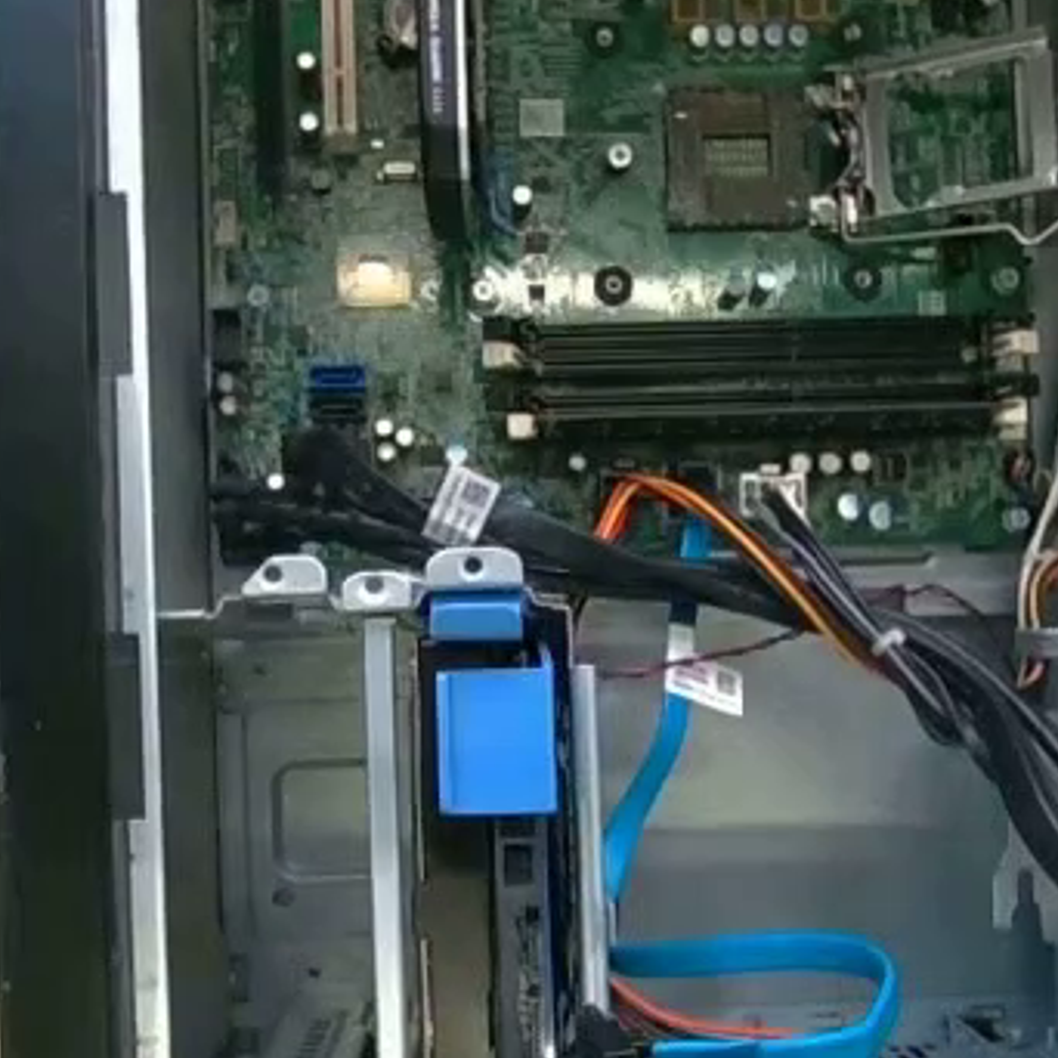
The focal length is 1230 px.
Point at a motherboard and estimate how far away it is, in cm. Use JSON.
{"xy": [598, 184], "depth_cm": 36.7}
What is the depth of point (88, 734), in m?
0.205
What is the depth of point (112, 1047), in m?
0.207
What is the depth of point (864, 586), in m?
0.375
